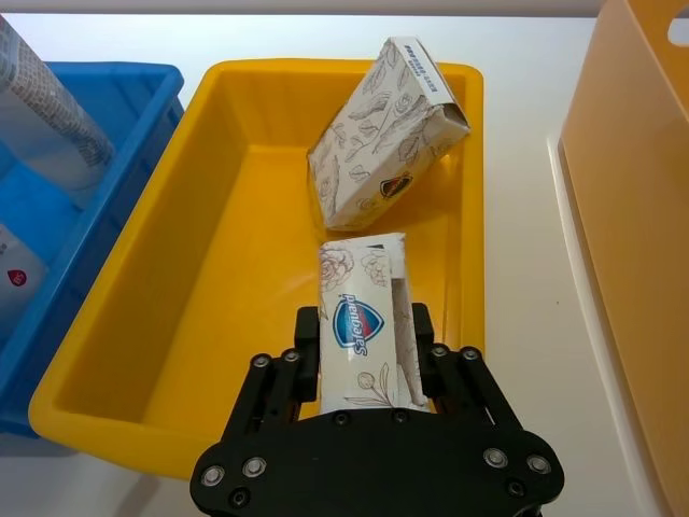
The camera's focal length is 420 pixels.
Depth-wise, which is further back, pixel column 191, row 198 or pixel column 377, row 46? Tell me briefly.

Pixel column 377, row 46.

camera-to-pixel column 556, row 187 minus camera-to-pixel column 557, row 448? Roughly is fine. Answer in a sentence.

It's 8cm deeper.

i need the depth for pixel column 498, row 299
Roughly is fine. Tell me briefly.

About 26cm from the camera.

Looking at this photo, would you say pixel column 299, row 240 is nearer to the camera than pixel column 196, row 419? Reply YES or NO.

NO

